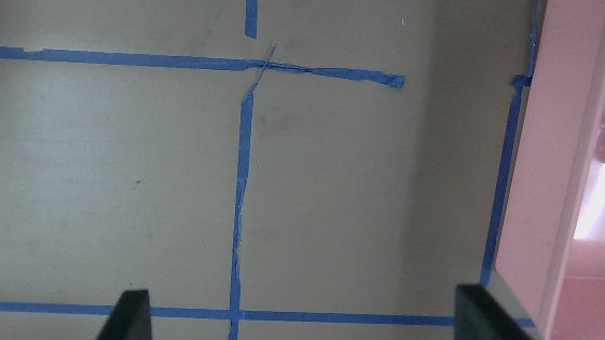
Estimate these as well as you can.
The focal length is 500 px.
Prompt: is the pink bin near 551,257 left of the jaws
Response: No.

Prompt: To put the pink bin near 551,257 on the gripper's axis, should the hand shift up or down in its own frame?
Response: Down.

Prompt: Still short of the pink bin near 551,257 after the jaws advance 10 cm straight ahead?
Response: Yes.

